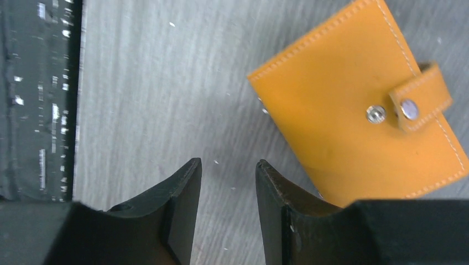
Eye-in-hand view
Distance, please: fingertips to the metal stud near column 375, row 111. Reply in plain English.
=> Distance from the fingertips to the metal stud near column 375, row 111: 85mm.
